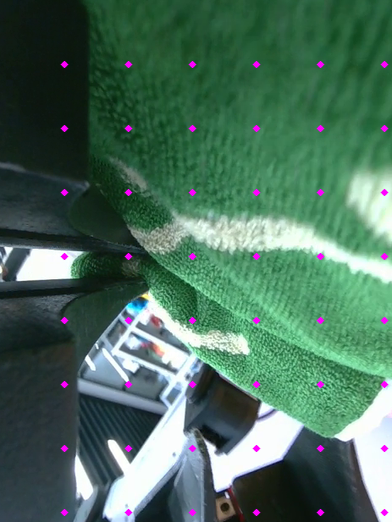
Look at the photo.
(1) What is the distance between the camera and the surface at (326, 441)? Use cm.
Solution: The camera is 17.5 cm from the surface at (326, 441).
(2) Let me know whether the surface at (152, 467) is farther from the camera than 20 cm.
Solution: yep
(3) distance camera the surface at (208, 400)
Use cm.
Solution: Roughly 38.0 cm.
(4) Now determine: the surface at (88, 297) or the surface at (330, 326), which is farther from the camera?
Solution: The surface at (330, 326), by depth.
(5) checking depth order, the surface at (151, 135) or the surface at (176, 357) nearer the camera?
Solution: It's the surface at (151, 135).
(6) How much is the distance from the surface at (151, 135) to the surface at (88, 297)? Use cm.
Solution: My estimate is 4.1 cm.
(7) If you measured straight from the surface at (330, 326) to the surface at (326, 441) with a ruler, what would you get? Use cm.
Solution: Looks like 11.2 cm.
